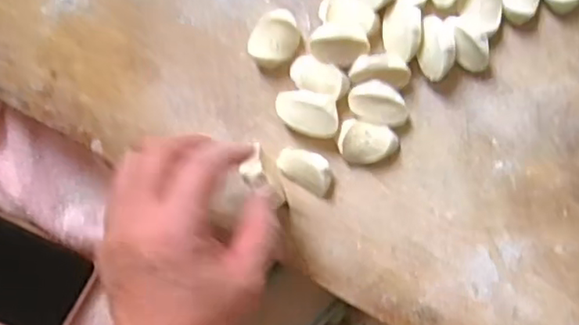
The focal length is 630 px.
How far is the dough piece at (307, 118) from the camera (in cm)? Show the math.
Opposite edges: (276, 114), (338, 114)
Physical size ~ 3.8 cm
Size in the image = 338 - 276 = 62 px
Distance = focal length * physical size / size in the image = 630 * 3.8 / 62 = 38.6 cm
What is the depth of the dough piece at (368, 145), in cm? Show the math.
Opposite edges: (337, 142), (399, 142)
Physical size ~ 3.9 cm
Size in the image = 399 - 337 = 62 px
Distance = focal length * physical size / size in the image = 630 * 3.9 / 62 = 39.6 cm
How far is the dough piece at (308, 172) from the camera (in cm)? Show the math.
Opposite edges: (278, 154), (333, 187)
Physical size ~ 4.0 cm
Size in the image = sqrt((333 - 278)**2 + (187 - 154)**2) = 64 px
Distance = focal length * physical size / size in the image = 630 * 4.0 / 64 = 39.4 cm
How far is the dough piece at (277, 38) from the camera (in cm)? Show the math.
Opposite edges: (274, 9), (274, 68)
Physical size ~ 3.6 cm
Size in the image = 68 - 9 = 59 px
Distance = focal length * physical size / size in the image = 630 * 3.6 / 59 = 38.4 cm
